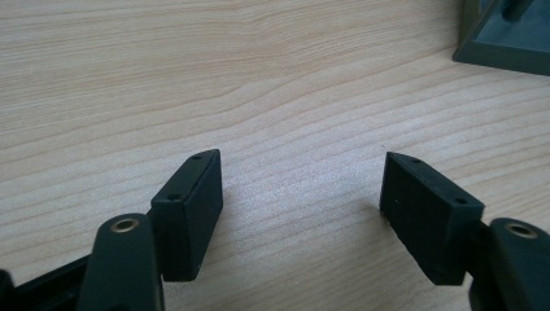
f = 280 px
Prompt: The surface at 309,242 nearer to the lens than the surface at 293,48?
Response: yes

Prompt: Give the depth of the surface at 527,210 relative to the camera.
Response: 11.3 centimetres

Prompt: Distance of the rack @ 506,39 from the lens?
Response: 14.1 centimetres

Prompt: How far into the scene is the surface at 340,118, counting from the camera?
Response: 13.2 centimetres

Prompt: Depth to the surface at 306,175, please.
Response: 11.7 centimetres

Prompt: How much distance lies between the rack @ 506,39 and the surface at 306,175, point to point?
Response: 12.6 centimetres

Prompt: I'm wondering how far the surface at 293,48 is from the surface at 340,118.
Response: 5.1 centimetres

